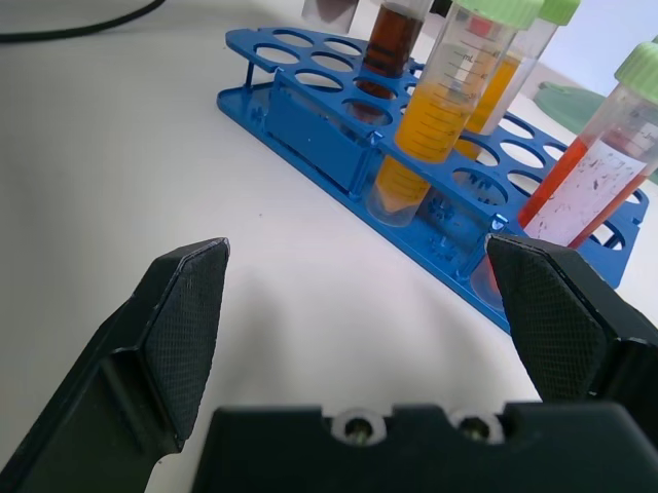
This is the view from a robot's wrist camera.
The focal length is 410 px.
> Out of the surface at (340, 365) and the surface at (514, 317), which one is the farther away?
The surface at (340, 365).
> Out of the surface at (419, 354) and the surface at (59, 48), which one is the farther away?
The surface at (59, 48).
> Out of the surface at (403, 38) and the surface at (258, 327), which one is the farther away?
The surface at (403, 38).
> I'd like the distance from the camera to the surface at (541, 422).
Roughly 4.6cm.
